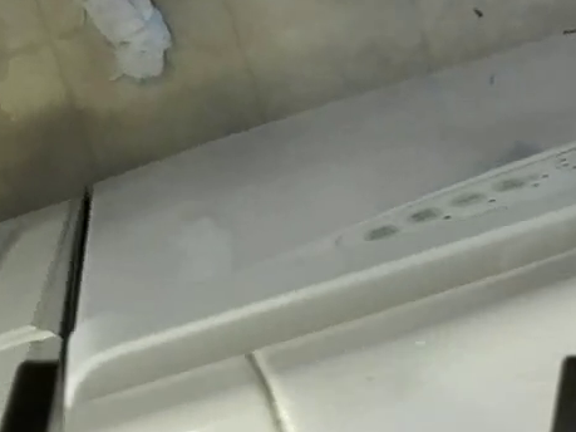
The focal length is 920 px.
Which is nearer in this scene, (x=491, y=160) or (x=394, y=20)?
(x=491, y=160)

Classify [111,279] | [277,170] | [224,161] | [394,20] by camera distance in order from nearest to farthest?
[111,279], [277,170], [224,161], [394,20]

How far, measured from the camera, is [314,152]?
854 millimetres

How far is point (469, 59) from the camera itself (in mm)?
1329

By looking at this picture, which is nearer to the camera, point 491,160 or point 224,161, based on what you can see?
point 491,160

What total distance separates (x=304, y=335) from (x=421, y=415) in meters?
0.059

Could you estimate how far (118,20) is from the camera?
121.7cm

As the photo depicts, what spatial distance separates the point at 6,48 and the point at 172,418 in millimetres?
1003

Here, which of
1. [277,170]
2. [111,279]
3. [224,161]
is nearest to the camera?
[111,279]

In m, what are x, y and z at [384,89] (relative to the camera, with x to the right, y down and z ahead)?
(0.123, -0.166, 1.276)

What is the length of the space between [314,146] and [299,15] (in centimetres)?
43.6

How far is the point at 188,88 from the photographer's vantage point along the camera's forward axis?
126.6cm

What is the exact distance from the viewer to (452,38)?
1324 millimetres

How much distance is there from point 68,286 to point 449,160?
0.264 meters

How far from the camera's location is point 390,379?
0.313 m

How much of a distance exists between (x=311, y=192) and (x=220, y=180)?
217 mm

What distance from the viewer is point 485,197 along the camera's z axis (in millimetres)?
465

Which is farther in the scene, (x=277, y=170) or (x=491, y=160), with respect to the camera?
(x=277, y=170)

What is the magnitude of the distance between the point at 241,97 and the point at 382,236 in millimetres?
859

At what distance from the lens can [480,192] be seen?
0.478 m

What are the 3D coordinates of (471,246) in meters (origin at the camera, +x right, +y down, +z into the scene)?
(0.075, 0.013, 0.402)

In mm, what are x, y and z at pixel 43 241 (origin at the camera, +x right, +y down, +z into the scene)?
(-226, 23, 829)

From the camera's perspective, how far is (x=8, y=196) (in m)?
1.236
